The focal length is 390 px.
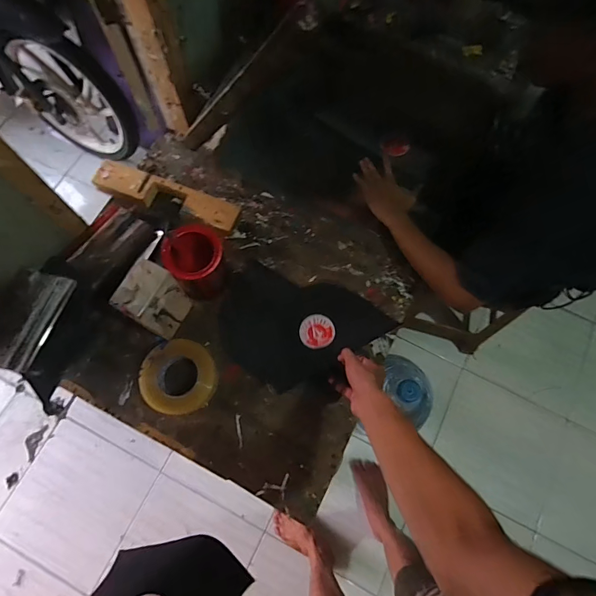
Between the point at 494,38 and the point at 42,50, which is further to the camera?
the point at 42,50

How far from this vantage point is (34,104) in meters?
1.457

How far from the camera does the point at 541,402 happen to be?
1.493 meters

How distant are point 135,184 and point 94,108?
0.917 metres

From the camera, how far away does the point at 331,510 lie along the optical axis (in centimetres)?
129.6

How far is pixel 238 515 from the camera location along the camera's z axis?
1303 mm

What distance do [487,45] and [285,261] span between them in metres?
0.874

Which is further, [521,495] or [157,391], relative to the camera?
[521,495]

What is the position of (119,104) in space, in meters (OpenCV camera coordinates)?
(-0.666, -0.721, 1.454)

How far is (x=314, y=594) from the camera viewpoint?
0.988 m

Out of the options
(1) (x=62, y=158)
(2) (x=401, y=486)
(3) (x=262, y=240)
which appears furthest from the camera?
(1) (x=62, y=158)

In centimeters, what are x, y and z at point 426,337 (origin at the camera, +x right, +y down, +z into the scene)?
(49.5, 15.2, 150.5)

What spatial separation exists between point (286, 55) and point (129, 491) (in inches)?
58.29

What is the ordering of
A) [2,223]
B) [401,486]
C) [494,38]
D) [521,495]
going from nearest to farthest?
[401,486]
[2,223]
[494,38]
[521,495]

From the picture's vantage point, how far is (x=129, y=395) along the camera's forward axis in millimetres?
783

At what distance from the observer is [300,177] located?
1248mm

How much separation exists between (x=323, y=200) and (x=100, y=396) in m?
0.853

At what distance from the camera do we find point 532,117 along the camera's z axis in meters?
1.068

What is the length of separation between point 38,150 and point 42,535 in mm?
1580

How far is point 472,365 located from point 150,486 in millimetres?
1230

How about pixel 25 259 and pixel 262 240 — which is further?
pixel 262 240

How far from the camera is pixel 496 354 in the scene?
146.3 centimetres

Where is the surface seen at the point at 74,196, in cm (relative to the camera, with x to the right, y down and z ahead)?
(-100.8, -45.7, 175.7)
